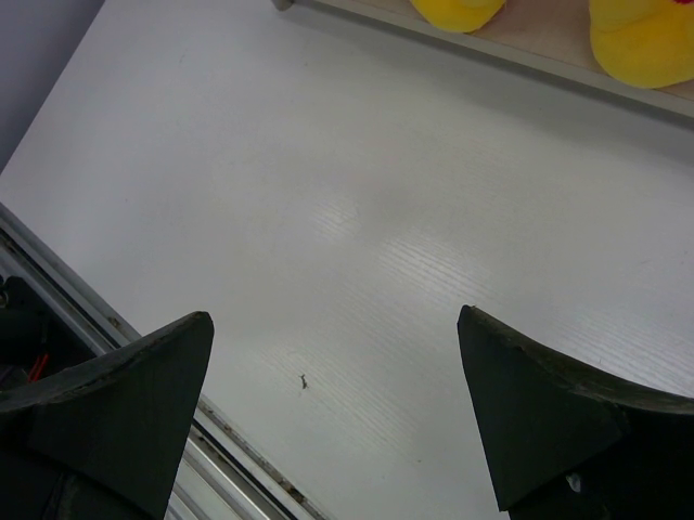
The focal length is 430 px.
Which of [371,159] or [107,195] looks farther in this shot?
[107,195]

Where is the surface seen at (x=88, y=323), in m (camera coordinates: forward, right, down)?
(0.483, -0.296, 0.069)

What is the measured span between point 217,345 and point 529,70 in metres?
0.38

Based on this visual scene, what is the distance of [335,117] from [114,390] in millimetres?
378

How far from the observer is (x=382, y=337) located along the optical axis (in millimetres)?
356

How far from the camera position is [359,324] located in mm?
365

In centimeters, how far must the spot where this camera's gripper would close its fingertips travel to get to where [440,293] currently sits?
21.3

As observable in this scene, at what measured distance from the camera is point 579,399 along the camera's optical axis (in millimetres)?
72

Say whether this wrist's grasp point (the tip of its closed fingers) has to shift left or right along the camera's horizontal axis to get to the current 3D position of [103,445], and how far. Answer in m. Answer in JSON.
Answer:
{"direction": "left", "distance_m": 0.043}

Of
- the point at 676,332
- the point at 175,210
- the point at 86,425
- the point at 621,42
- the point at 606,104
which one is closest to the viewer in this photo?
the point at 86,425

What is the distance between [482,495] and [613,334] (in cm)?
14.7

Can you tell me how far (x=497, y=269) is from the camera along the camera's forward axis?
1.098 feet

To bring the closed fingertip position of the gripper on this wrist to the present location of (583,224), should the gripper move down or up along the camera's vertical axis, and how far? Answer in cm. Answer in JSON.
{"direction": "up", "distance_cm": 4.8}

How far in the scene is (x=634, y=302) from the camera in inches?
11.63

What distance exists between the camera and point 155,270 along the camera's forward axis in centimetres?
46.3

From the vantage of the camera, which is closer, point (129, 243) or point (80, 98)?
point (129, 243)

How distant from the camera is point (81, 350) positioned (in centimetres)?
47.3

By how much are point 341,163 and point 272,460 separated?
0.28 meters

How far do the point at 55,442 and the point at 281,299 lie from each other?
329 millimetres

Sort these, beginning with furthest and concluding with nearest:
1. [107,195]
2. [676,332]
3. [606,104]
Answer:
[107,195]
[606,104]
[676,332]

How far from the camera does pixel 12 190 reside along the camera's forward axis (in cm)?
59.0

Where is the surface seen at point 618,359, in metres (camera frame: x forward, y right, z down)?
(0.291, 0.185, 0.066)

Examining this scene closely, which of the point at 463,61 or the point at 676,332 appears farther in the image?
the point at 463,61

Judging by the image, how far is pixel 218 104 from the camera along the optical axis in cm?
48.5

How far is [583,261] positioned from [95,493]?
0.32 metres

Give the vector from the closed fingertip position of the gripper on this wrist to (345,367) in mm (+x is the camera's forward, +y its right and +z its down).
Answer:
(212, 2, 69)

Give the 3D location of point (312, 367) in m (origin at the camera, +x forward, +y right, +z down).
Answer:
(0.372, -0.031, 0.091)
